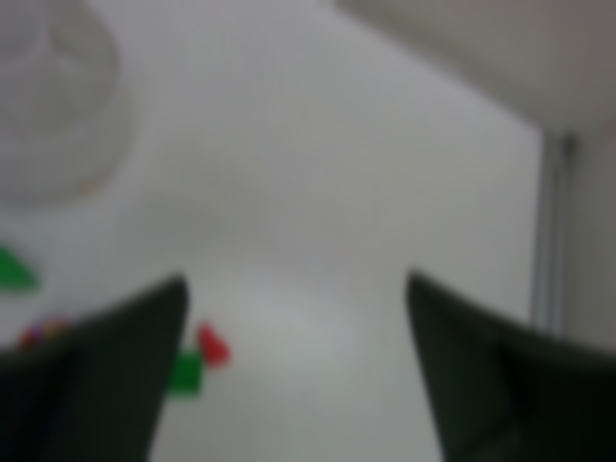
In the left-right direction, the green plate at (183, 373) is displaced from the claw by 9.6 cm left.
